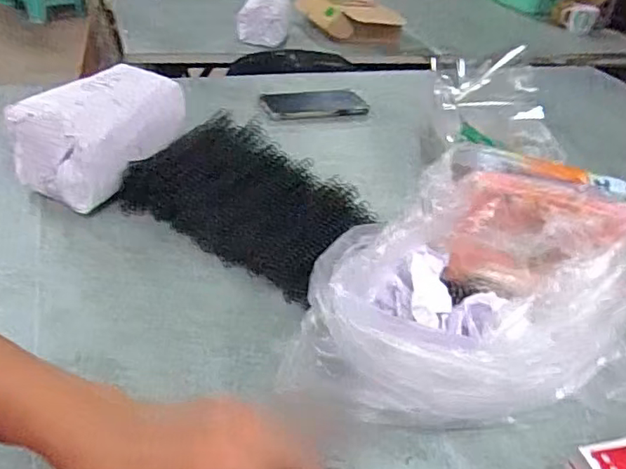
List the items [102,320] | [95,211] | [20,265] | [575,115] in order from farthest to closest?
[575,115]
[95,211]
[20,265]
[102,320]

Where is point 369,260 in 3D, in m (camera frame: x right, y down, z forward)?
(0.045, 0.020, 0.434)

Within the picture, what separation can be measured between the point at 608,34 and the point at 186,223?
2.44 metres

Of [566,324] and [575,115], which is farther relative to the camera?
[575,115]

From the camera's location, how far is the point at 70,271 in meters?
0.54

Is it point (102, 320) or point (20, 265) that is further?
point (20, 265)

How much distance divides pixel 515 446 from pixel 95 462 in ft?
1.04

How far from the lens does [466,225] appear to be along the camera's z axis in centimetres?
50.2

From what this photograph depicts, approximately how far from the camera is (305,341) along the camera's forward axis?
0.47 metres

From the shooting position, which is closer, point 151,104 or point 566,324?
point 566,324

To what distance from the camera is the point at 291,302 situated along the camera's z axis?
52.4 centimetres

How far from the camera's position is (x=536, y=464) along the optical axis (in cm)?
41.3

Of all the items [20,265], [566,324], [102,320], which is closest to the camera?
[566,324]

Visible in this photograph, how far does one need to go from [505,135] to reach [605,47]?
1.70 meters

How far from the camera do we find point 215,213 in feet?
2.03

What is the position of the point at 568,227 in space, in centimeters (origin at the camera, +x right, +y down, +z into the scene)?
(24.1, -0.7, 51.5)

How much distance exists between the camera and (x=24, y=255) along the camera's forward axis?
0.55m

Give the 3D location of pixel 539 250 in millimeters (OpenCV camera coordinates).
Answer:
(218, 16, 527)

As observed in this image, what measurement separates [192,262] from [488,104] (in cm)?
53.6

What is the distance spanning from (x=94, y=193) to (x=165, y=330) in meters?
0.19

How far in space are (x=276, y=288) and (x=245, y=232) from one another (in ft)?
0.30

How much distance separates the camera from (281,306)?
0.52 meters

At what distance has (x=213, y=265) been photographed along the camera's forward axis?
562 millimetres
